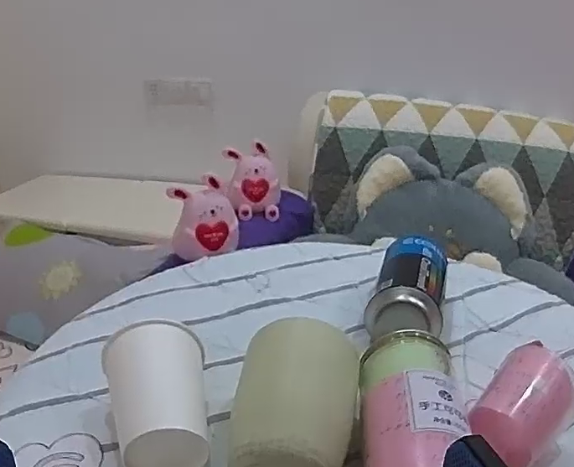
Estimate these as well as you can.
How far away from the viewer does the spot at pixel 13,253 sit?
Approx. 124cm
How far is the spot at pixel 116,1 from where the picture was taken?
Approx. 148cm
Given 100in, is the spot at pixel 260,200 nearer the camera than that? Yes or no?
Yes
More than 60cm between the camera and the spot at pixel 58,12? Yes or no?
Yes
